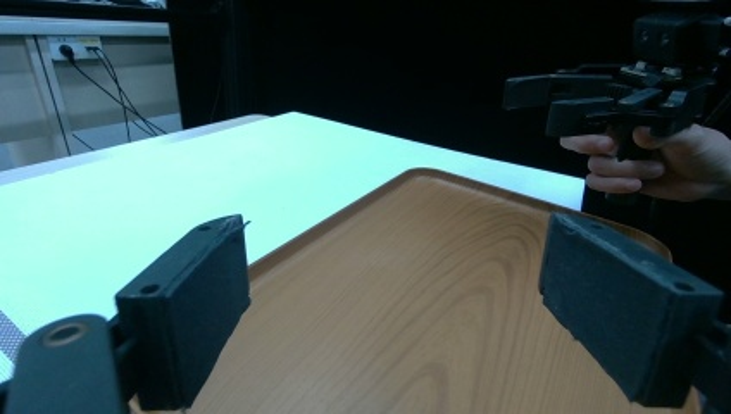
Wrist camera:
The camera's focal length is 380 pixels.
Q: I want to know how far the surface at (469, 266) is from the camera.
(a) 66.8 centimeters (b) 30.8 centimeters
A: b
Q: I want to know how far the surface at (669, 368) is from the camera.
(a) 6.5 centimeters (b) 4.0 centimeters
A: a
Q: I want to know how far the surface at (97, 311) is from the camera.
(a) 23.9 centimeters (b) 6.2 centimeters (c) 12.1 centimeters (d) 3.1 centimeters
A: a
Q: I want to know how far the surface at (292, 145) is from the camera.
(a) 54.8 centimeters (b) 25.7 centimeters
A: a
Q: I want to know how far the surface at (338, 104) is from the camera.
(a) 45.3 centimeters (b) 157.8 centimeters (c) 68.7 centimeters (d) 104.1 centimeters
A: d
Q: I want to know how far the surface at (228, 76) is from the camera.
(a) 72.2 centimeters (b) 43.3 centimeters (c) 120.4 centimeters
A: c
